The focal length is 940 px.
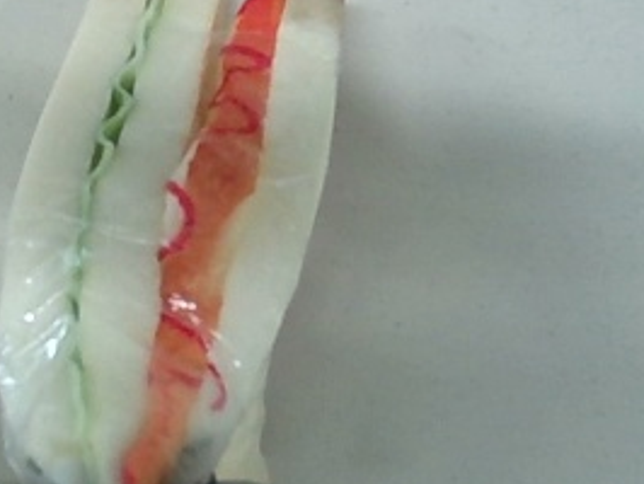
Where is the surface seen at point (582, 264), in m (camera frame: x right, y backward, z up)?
(0.062, -0.237, -0.005)

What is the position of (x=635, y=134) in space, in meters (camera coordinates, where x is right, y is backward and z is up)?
(0.072, -0.227, 0.026)

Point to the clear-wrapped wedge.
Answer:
[168,250]

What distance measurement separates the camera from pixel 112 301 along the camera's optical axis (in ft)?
0.417

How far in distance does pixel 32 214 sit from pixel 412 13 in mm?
112

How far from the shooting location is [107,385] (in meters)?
0.123

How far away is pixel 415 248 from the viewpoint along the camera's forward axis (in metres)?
0.230

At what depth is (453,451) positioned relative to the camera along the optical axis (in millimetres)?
250

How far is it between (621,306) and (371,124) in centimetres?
7.7

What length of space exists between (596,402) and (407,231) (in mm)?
67

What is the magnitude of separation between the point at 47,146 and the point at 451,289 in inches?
4.91

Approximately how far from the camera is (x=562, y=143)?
226 millimetres

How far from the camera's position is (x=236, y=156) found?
14.1 centimetres

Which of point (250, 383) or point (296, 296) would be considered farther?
point (296, 296)

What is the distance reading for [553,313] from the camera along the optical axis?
0.240 m

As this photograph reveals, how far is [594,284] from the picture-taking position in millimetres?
239

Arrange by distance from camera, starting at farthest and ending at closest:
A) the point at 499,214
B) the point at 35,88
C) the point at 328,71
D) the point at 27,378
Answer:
the point at 499,214, the point at 35,88, the point at 328,71, the point at 27,378

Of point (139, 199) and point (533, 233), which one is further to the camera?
point (533, 233)
